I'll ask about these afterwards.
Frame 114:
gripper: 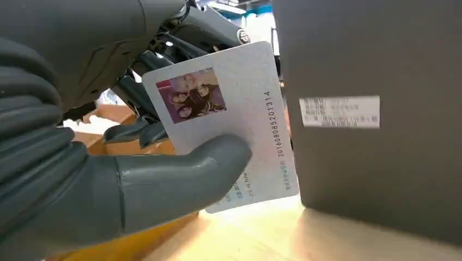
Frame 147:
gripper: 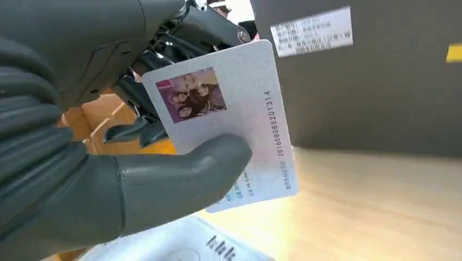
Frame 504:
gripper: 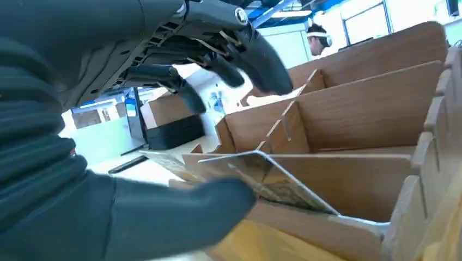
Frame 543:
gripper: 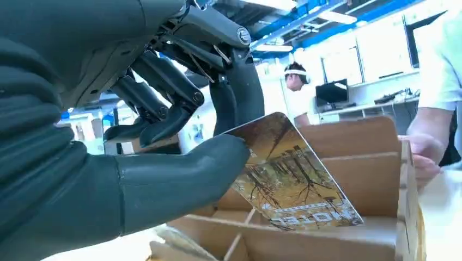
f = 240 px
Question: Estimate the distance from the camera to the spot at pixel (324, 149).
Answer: The spot at pixel (324, 149) sits about 9.7in away.

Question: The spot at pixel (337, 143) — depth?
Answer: 9.3in or so.

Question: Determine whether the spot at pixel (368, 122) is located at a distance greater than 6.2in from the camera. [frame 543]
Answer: yes

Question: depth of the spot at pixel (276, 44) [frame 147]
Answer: 8.6in, roughly.

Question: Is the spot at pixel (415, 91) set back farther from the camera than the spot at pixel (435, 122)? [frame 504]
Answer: yes

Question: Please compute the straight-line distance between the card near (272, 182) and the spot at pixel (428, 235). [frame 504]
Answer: About 2.5in apart.

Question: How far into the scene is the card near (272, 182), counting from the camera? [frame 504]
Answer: About 3.9in from the camera.

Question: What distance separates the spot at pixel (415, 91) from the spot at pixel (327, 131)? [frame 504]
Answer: I get 2.7in.

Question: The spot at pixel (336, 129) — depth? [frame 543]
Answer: Around 9.3in.

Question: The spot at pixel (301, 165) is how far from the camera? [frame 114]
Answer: Approximately 10.5in.

